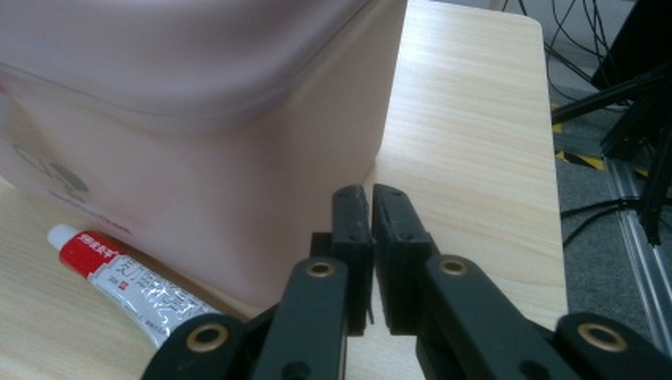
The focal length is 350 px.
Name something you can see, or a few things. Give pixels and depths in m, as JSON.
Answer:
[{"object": "tube", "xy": [126, 281], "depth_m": 0.164}]

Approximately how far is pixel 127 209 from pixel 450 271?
13.9cm

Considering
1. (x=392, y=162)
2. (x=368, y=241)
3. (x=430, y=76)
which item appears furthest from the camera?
(x=430, y=76)

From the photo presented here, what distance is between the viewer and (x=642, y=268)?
0.869 meters

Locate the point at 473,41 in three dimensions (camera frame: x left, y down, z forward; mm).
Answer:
(-144, -156, 359)

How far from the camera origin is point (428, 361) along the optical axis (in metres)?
0.067

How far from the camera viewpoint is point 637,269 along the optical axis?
0.866 m

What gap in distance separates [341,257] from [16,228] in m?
0.230

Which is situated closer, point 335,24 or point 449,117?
point 335,24

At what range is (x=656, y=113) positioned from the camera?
99.3 centimetres

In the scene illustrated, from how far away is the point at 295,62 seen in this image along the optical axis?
0.085m

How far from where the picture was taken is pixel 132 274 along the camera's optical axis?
0.166m

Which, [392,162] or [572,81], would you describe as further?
[572,81]

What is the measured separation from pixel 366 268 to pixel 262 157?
0.044 m

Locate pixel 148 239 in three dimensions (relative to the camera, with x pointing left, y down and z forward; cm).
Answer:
(9.1, 2.4, 16.6)

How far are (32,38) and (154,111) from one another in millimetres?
49

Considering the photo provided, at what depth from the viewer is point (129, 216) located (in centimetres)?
15.3

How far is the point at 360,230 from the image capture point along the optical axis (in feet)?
0.273
